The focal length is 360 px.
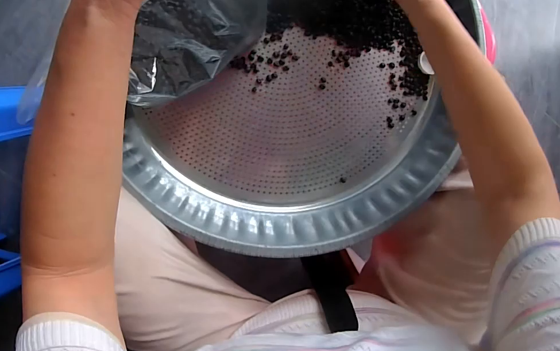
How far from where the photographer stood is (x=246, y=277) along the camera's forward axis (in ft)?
2.663

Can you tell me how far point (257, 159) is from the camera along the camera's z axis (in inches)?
16.82

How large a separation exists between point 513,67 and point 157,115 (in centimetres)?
92.0

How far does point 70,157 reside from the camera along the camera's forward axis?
0.183 metres

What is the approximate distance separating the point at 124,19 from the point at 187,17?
0.455 feet

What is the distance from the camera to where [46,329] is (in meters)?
0.163

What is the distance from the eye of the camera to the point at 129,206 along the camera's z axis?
12.78 inches

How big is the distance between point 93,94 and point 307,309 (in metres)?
0.315

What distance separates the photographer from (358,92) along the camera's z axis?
0.425 m

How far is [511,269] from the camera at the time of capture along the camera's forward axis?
0.654 feet

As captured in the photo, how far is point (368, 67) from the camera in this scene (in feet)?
1.384

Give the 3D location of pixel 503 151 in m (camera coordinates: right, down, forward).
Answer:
(0.179, -0.016, 0.242)

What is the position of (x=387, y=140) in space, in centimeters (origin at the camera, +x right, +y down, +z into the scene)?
(13.8, -4.3, 43.6)

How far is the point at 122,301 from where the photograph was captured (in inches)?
11.61

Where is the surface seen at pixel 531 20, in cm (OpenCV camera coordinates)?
(72.1, -41.4, 74.1)
